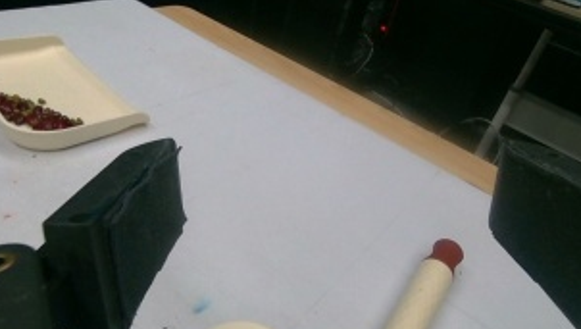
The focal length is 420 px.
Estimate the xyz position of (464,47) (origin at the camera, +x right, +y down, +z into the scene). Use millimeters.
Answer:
(721, -485, 1686)

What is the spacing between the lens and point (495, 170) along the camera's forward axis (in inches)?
18.35

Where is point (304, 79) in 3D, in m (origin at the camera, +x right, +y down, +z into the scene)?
(0.020, -0.114, 0.557)

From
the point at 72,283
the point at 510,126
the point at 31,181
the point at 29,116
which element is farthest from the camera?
the point at 510,126

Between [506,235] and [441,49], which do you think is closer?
[506,235]

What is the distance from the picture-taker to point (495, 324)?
273 millimetres

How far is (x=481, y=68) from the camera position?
1.638 meters

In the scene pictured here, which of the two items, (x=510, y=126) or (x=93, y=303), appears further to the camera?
(x=510, y=126)

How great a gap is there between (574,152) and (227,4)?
1.456 meters

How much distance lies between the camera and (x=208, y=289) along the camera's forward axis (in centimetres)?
25.5

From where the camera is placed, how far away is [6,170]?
0.300 metres

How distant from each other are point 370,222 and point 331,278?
0.225ft

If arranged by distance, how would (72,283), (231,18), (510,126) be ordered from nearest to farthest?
(72,283) < (510,126) < (231,18)

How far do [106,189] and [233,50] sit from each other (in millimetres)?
541

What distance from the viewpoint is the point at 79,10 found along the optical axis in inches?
21.65

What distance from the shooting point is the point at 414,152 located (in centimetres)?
45.9

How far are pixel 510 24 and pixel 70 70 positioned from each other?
155.3 centimetres

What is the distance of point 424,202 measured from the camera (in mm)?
363

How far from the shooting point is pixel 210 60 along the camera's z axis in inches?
19.90

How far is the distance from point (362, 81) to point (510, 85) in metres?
0.703

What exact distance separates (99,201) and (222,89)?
0.398 m

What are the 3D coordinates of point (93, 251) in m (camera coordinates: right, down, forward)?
(-0.030, 0.013, 0.065)

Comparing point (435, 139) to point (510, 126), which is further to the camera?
point (510, 126)
